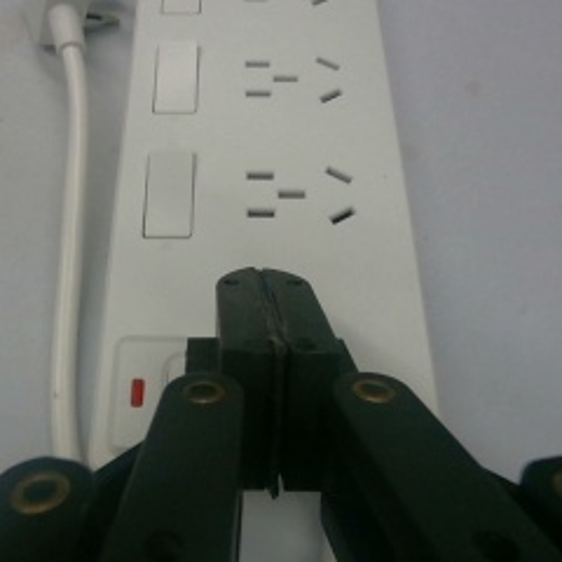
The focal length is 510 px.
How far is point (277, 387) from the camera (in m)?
0.077
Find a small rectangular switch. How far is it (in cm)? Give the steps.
Pixel: (176, 94)
Edges: (155, 78), (197, 78)
Apparent size = 197 - 155 = 42 px
Actual size ≈ 1.4 cm
Distance from the camera = focal length * actual size / apparent size = 510 * 1.4 / 42 = 17.0 cm
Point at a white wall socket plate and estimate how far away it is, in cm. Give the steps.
Pixel: (261, 186)
Edges: (113, 234), (403, 191)
Apparent size = sqrt((403 - 113)^2 + (234 - 191)^2) = 293 px
Actual size ≈ 8.5 cm
Distance from the camera = focal length * actual size / apparent size = 510 * 8.5 / 293 = 14.8 cm
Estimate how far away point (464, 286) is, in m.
0.164
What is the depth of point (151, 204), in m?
0.148
